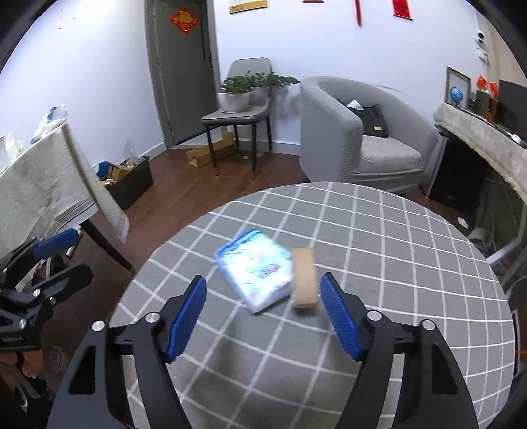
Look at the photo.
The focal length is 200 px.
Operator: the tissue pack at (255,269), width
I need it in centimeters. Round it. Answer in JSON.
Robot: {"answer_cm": 6}
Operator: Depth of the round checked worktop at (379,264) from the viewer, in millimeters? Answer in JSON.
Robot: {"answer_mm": 184}
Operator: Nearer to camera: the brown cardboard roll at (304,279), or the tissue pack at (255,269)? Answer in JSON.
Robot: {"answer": "brown cardboard roll"}
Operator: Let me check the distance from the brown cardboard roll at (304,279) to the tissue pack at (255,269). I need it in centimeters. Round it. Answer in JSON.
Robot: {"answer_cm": 4}
